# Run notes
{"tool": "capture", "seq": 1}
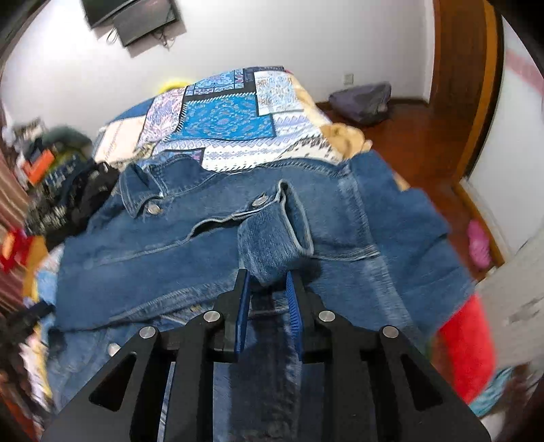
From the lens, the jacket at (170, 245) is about 23.1 cm away.
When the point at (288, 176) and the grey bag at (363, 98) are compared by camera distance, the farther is the grey bag at (363, 98).
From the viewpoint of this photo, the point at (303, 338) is 6.8 cm away.
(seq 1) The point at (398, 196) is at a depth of 16.5 cm.
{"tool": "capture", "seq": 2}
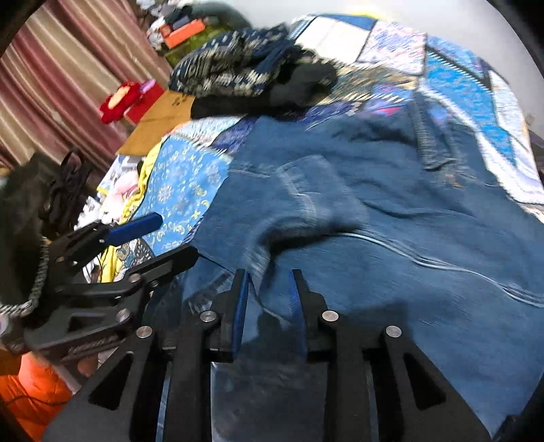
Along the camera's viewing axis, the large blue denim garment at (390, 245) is 15.2 cm out.
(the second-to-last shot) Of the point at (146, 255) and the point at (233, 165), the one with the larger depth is the point at (233, 165).
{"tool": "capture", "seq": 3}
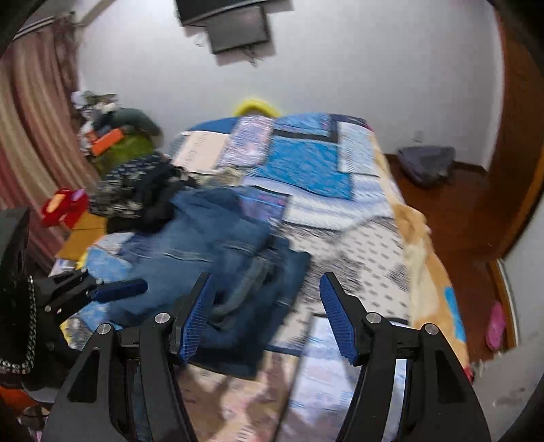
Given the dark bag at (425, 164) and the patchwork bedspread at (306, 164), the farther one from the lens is the dark bag.
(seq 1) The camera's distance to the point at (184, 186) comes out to 29.3 cm.
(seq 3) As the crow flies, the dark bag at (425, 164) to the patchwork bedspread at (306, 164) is 104.8 cm.
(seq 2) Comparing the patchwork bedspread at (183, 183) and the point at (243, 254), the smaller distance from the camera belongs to the point at (243, 254).
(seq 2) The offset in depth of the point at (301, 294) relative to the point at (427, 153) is -6.6 cm.
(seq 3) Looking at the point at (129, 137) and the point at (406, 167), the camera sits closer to the point at (406, 167).
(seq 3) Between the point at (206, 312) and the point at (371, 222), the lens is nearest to the point at (206, 312).
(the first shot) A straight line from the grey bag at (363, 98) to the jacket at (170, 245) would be 140.1 cm long.
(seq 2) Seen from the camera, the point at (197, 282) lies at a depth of 17.4 cm.
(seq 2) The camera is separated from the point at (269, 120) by 25.5 cm.
